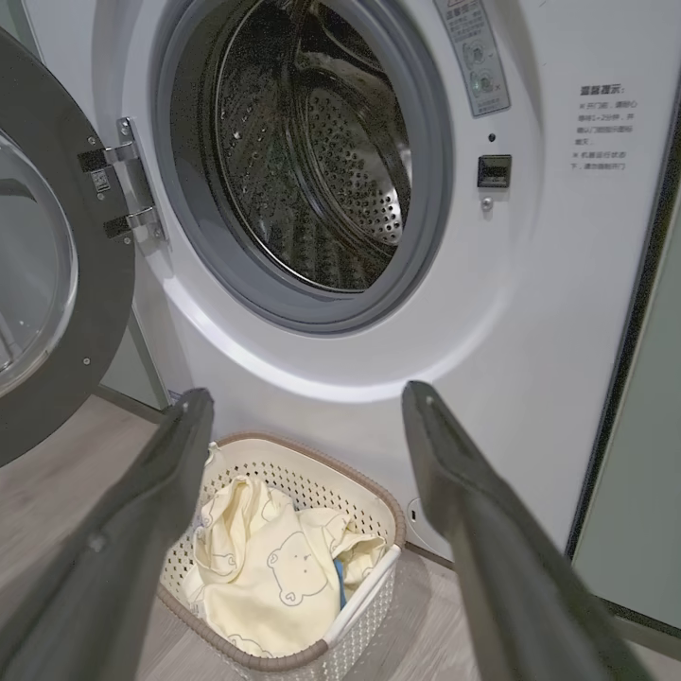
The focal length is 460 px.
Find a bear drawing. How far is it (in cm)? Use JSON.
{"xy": [300, 578], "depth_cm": 48.6}
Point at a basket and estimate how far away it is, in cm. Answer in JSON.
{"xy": [322, 483], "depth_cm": 58.9}
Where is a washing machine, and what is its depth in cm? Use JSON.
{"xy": [338, 178], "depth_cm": 43.2}
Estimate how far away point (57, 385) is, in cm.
50.6
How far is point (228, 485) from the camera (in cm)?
61.1
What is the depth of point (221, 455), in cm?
62.9
